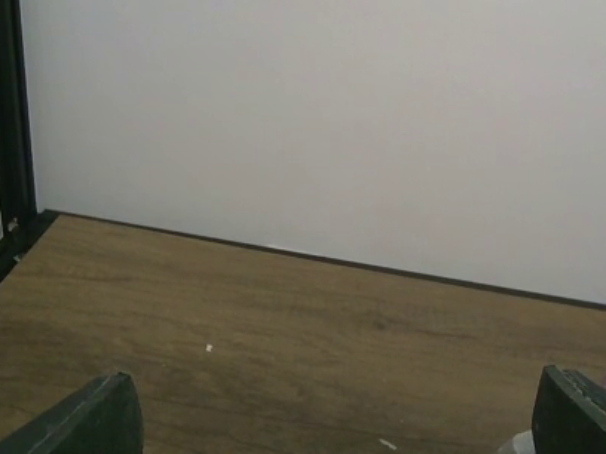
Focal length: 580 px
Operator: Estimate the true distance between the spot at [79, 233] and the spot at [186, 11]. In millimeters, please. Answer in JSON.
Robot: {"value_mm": 274}
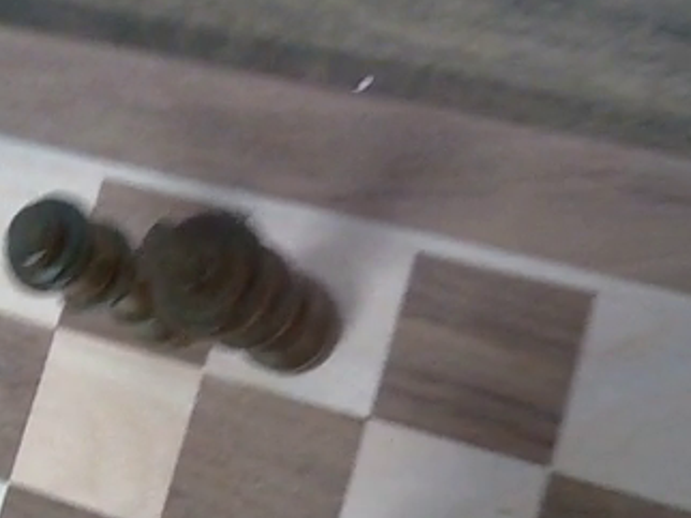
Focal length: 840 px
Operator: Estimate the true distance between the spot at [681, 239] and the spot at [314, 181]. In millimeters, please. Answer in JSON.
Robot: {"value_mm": 62}
